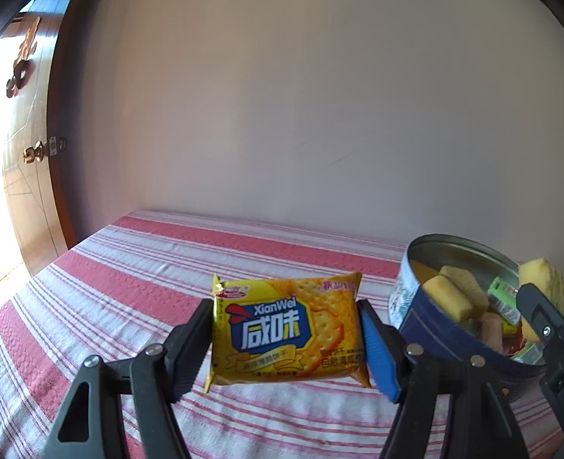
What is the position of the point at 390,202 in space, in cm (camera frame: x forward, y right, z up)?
(40.2, 20.0, 5.2)

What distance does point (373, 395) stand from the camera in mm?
140

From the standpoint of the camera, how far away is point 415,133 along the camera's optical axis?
13.44 inches

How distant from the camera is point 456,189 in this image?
35.7 cm

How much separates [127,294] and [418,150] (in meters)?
0.486

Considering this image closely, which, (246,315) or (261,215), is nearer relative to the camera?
(246,315)

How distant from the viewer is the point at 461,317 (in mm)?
153

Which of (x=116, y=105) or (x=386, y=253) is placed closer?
(x=386, y=253)

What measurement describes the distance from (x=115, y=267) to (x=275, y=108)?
1.180ft

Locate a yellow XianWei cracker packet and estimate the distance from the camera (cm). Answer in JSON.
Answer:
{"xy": [287, 333], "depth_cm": 9.2}

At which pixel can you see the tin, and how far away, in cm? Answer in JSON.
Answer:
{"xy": [437, 326], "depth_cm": 15.5}

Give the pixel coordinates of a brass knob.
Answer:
[35,155]

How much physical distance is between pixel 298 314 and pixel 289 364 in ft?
0.073

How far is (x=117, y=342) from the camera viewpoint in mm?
157

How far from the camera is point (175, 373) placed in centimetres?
6.1

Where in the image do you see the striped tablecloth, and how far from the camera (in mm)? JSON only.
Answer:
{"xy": [138, 287], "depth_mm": 232}

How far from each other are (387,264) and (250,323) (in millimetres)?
283

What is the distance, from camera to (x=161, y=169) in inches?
18.30

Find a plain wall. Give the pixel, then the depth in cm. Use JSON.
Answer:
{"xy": [310, 114], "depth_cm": 37.2}

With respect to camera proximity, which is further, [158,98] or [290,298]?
[158,98]

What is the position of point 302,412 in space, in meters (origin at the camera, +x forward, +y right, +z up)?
(0.132, 0.014, -0.131)

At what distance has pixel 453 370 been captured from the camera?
5.7cm
